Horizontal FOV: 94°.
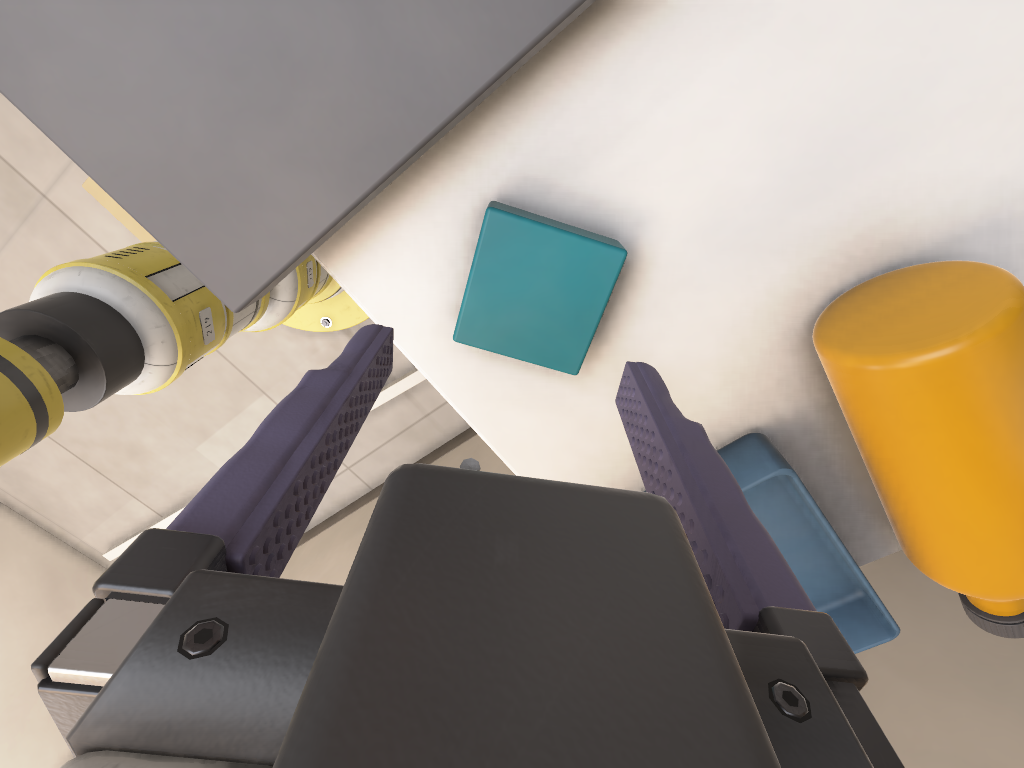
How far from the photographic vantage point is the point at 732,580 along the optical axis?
0.085 m

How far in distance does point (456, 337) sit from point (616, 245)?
0.256 ft

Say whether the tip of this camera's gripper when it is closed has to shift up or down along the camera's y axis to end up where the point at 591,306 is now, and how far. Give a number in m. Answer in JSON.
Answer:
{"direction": "up", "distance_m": 0.026}

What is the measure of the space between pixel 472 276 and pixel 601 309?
0.185 feet

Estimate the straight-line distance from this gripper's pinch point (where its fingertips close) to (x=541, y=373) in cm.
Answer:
7.6

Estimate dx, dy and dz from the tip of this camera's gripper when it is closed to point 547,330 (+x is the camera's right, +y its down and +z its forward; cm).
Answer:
(1.7, -1.7, 3.9)

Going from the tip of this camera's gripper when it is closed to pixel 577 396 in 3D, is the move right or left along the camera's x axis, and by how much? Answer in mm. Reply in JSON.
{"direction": "right", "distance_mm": 36}

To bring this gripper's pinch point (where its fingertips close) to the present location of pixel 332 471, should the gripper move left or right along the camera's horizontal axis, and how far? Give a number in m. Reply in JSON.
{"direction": "left", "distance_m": 0.041}

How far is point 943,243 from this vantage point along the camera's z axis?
0.684 ft

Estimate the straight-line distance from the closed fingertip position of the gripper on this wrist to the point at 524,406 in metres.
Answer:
0.086

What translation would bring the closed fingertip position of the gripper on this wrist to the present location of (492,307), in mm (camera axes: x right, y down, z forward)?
(-7, -26, 35)

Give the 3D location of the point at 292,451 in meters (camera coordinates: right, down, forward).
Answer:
(-0.045, 0.014, 0.097)

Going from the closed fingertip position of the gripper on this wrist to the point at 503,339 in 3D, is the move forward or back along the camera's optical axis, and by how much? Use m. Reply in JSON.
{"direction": "forward", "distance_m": 0.042}

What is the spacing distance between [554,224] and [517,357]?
0.059 m

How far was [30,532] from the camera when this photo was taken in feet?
4.754

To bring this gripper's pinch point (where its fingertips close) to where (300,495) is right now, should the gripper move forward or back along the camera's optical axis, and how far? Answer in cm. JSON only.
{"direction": "back", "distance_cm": 7.3}

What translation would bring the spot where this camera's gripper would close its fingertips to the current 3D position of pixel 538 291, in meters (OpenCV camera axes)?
(0.012, -0.032, 0.031)

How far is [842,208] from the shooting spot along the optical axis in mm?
203

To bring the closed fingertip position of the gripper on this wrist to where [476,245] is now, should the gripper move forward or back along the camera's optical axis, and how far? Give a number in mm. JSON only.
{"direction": "forward", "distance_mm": 25}

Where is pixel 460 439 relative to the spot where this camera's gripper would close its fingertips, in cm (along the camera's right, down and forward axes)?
(-13.4, 15.3, 107.9)
